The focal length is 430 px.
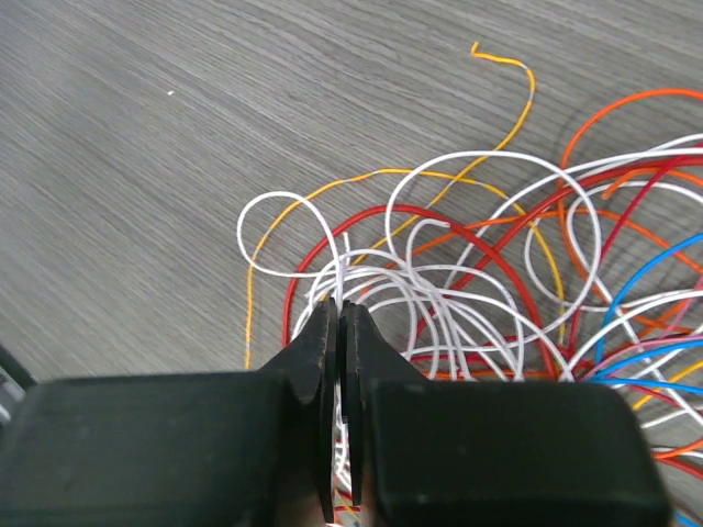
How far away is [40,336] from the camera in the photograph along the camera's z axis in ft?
0.940

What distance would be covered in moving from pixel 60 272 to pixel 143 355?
0.272ft

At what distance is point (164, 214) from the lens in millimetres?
243

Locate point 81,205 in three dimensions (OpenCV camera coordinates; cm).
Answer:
(-16.9, -3.6, 26.6)

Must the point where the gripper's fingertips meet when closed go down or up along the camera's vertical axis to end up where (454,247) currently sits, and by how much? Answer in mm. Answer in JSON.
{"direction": "up", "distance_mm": 25}

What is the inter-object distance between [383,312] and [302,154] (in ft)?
0.284

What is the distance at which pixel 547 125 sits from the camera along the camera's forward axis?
0.173m

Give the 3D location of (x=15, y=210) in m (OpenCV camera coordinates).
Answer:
(-0.228, -0.036, 0.287)

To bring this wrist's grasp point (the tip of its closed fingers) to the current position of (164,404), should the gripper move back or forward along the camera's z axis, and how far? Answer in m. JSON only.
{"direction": "back", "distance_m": 0.116}

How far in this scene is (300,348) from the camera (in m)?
0.099

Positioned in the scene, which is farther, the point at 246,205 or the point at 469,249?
the point at 246,205

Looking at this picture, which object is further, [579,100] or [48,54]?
[48,54]

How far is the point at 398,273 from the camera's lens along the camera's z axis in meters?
0.184

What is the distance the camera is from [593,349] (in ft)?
0.540

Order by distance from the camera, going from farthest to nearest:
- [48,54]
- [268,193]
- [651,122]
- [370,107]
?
1. [48,54]
2. [268,193]
3. [370,107]
4. [651,122]

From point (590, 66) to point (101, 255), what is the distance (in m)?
0.275

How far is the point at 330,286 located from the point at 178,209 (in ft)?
0.332

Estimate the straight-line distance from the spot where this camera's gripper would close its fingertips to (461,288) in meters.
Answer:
0.063

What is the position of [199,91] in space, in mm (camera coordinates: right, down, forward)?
(-83, -92, 230)

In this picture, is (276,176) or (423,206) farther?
(276,176)

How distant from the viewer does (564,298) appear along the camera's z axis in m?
0.172

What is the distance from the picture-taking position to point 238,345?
231mm

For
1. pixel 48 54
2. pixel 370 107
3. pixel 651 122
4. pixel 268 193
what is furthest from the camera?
pixel 48 54

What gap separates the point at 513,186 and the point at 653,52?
0.223 ft

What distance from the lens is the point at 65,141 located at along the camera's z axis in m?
0.267

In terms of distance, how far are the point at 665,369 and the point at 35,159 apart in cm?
36.1

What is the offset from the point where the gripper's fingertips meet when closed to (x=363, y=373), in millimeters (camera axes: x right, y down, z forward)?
(5, 2, -71)
